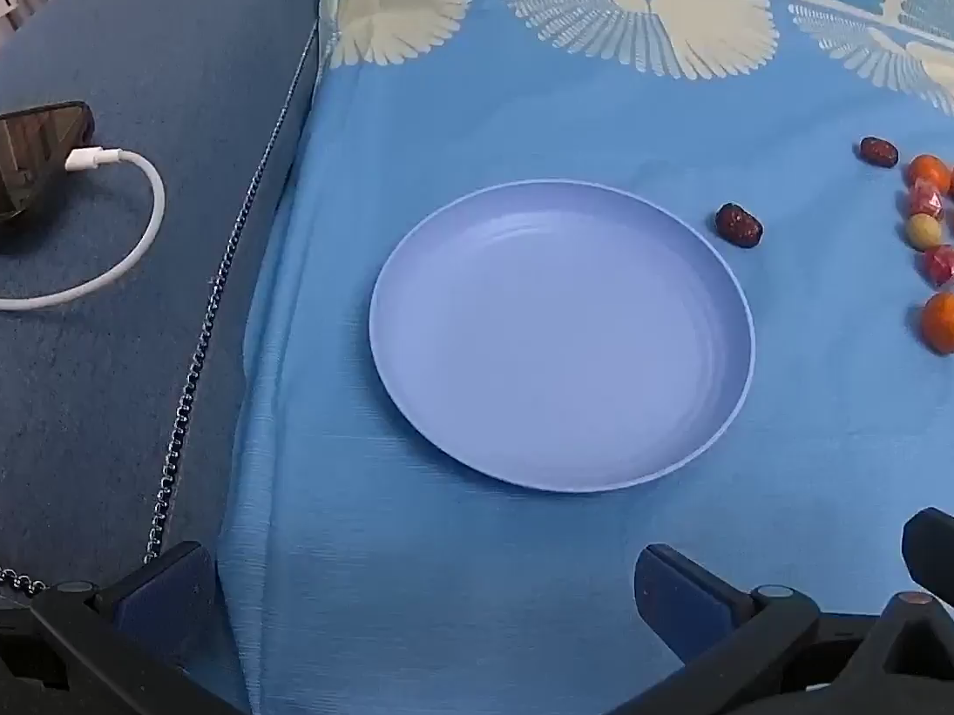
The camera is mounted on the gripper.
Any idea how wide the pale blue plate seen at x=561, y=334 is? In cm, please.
20.0

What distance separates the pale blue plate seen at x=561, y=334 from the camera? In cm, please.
33.8

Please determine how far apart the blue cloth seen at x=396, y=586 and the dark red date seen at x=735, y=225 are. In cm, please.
29.4

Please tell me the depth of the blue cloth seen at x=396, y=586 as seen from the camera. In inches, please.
10.9

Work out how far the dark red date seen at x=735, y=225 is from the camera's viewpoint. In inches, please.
14.4

